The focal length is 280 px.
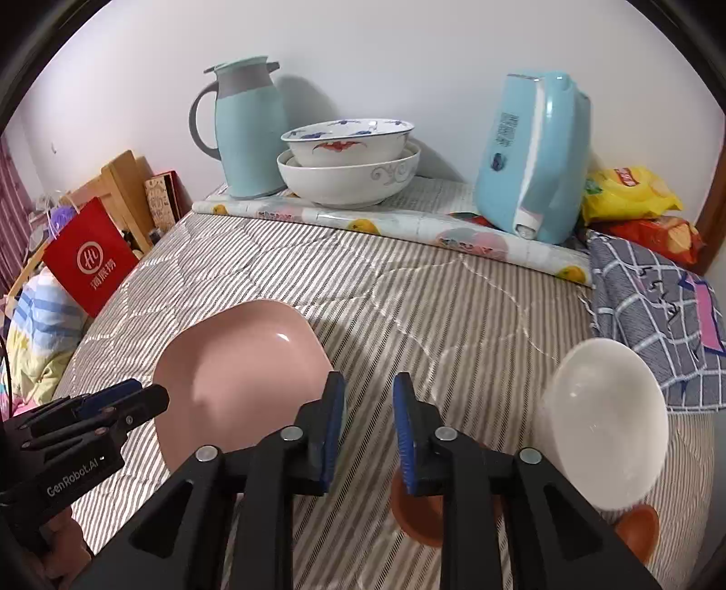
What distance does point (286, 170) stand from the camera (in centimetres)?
29.6

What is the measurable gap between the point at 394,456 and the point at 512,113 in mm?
347

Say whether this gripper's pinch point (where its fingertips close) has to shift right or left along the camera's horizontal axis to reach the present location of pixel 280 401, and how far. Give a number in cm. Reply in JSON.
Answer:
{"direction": "left", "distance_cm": 6.5}

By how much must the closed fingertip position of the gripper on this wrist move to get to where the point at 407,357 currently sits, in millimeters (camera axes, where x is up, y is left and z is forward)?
(-3, -30, 94)

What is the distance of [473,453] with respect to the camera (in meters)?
0.065

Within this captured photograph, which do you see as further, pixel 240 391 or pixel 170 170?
pixel 170 170

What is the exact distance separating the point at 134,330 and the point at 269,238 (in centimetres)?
21.9

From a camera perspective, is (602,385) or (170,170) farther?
(170,170)

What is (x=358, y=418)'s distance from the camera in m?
0.194

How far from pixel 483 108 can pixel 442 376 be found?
0.384 metres

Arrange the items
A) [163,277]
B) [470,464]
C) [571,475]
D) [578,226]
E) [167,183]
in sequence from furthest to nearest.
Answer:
1. [167,183]
2. [163,277]
3. [578,226]
4. [571,475]
5. [470,464]

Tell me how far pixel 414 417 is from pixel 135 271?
18.94 inches

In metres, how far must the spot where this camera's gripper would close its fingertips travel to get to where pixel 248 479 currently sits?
0.080

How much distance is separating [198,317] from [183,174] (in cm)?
59.4

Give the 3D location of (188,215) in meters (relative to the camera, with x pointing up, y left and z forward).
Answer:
(0.176, 0.337, 0.421)

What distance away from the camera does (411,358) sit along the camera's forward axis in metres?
0.223

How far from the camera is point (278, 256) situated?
0.314 metres

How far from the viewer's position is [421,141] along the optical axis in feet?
1.275

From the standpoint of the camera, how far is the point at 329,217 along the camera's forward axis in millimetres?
324

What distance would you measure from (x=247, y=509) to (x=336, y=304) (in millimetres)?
221

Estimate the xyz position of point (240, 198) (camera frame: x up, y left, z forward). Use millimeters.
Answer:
(185, 214, 405)

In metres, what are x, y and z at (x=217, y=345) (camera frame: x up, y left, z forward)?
(-0.030, 0.129, 0.213)

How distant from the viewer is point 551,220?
258 millimetres

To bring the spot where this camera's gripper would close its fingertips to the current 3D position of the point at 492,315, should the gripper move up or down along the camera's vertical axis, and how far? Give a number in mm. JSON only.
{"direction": "up", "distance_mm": 31}

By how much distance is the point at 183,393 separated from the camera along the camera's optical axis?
0.613 feet

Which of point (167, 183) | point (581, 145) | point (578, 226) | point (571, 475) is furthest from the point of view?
point (167, 183)

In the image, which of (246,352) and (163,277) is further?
(163,277)
